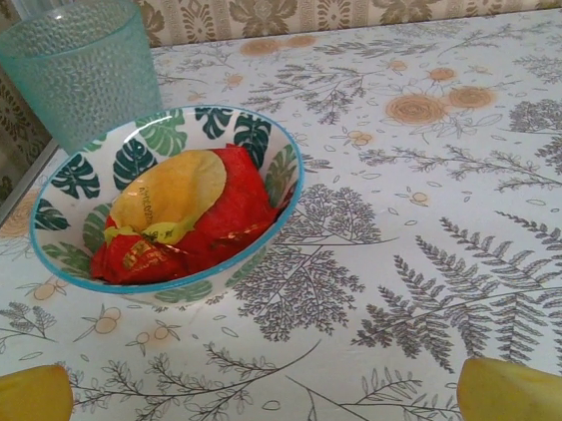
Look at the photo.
The bowl at 75,178 sideways from the fingers: how far?
Answer: 94 mm left
Please tell me if, in the camera image, the end effector must shift up or down to be aimed at the bowl at 75,178.
Answer: up
The bowl at 75,178: how far in front of the fingers, along the direction the hand points?
Answer: approximately 120 mm
